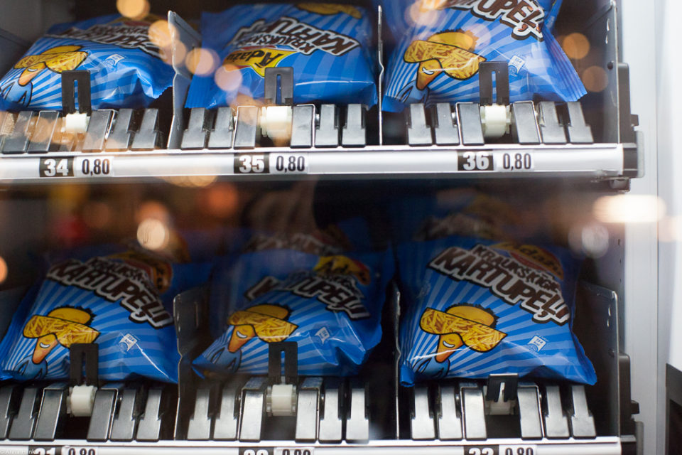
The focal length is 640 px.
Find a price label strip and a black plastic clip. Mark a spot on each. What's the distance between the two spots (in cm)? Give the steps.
Price label strip: pixel (76, 166), depth ≈ 40.2 cm
Black plastic clip: pixel (72, 92), depth ≈ 43.4 cm
Gap across the image ≈ 5.6 cm
Depth gap = 43.4 − 40.2 = 3.2 cm
Straight-line distance = √(gap across the image² + depth gap²) = √(5.6² + 3.2²) = 6.4 cm
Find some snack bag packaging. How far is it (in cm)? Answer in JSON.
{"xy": [299, 311], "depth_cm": 46.7}
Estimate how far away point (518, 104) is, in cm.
41.7
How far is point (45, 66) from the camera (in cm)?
44.8
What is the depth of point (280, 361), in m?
0.43
